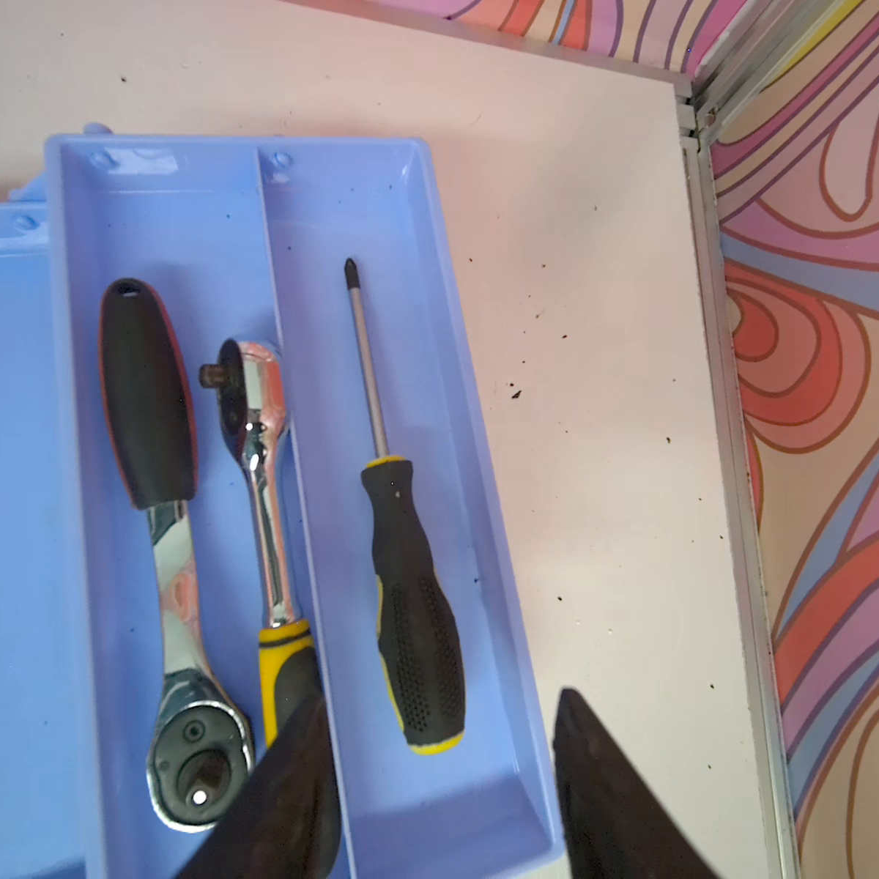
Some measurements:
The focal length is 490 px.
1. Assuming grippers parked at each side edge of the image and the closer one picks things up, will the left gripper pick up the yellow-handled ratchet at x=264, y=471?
yes
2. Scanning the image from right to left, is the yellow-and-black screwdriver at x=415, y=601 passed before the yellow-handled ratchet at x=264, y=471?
yes
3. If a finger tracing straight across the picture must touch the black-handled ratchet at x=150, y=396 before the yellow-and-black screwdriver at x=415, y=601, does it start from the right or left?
left
